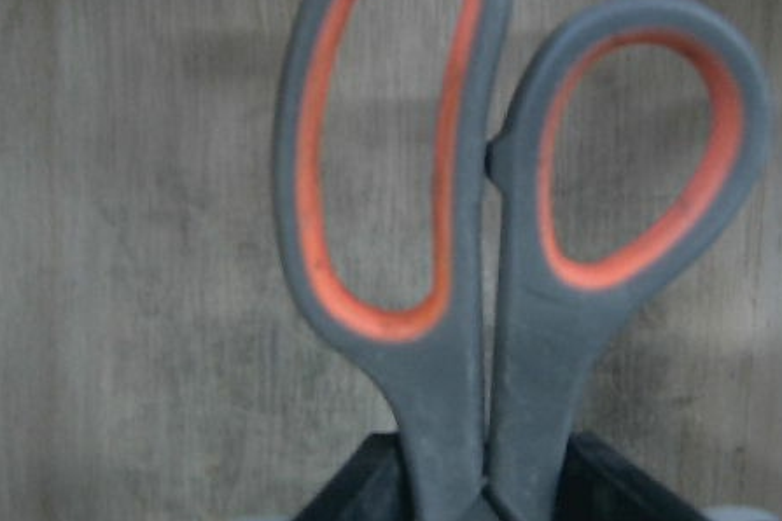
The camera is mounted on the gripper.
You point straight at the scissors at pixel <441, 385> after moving 0.3 inches left and 1.0 inches up.
